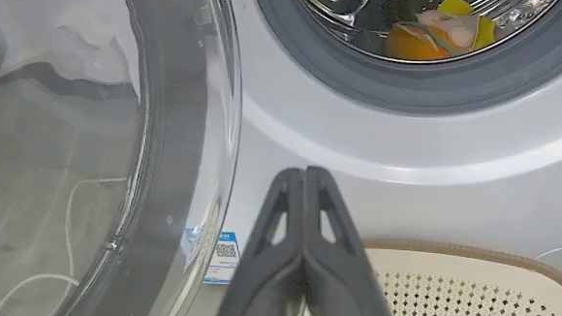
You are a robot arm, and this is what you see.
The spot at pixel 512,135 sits 47.0 centimeters from the camera.
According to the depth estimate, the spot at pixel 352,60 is 46.7 centimeters from the camera.
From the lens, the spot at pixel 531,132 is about 46.3 centimeters away.
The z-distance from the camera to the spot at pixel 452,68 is 48.0 centimeters.
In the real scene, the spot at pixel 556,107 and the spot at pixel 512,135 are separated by 5.0 centimeters, point to point.
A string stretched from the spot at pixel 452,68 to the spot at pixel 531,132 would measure 10.2 centimeters.
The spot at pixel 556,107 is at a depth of 44.4 centimeters.
